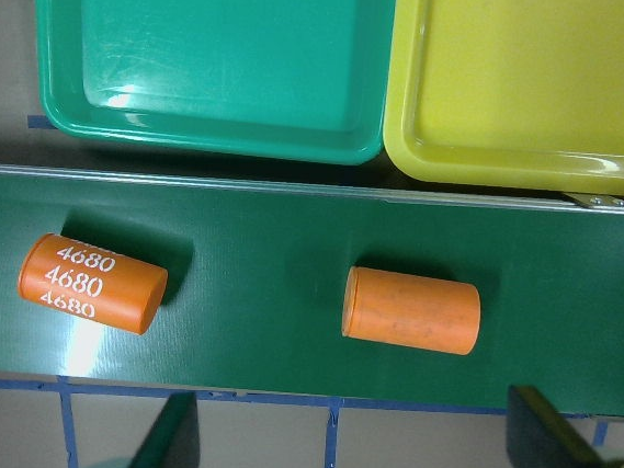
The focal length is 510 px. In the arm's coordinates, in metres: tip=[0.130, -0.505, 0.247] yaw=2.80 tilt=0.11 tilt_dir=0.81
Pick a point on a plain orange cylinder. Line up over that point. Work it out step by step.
Plain orange cylinder: at (390, 307)
Where the gripper would land: (342, 245)
Error right in the picture ~ 0.029 m
Error up in the picture ~ -0.032 m
Picture right, in the arm's axes = (cos(yaw), sin(yaw)) = (cos(2.80), sin(2.80)) = (-0.942, 0.335)
Picture up, in the arm's axes = (-sin(yaw), cos(yaw)) = (-0.335, -0.942)
Move = error right * picture right + error up * picture up = 0.029 * (-0.942, 0.335) + (-0.032) * (-0.335, -0.942) = (-0.017, 0.040) m
Target = tip + move = (0.130, -0.505) + (-0.017, 0.040) = (0.113, -0.465) m
Distance to move = sqrt((-0.017)**2 + 0.040**2) = 0.043 m
Lined up before moving (within 0.02 m)? 0.043 >= 0.02, so no
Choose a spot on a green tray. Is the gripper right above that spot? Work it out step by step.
Green tray: at (247, 55)
Where the gripper would land: (342, 245)
Error right in the picture ~ -0.067 m
Error up in the picture ~ 0.128 m
Picture right, in the arm's axes = (cos(yaw), sin(yaw)) = (cos(2.80), sin(2.80)) = (-0.942, 0.335)
Picture up, in the arm's axes = (-sin(yaw), cos(yaw)) = (-0.335, -0.942)
Move = error right * picture right + error up * picture up = -0.067 * (-0.942, 0.335) + 0.128 * (-0.335, -0.942) = (0.020, -0.143) m
Target = tip + move = (0.130, -0.505) + (0.020, -0.143) = (0.150, -0.648) m
Distance to move = sqrt(0.020**2 + (-0.143)**2) = 0.144 m
Lined up (within 0.02 m)? 0.144 >= 0.02, so no
